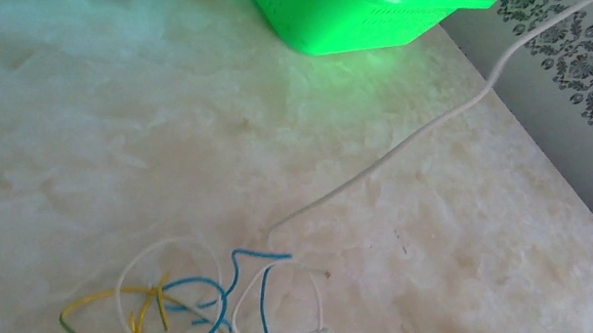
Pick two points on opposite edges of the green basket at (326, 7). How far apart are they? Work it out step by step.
True size ≈ 21.0 cm
Edges: (260, 8), (488, 8)
Size in the image = 488 - 260 = 228 px
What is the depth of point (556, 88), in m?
0.537
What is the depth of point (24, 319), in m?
0.178
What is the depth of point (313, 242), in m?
0.273
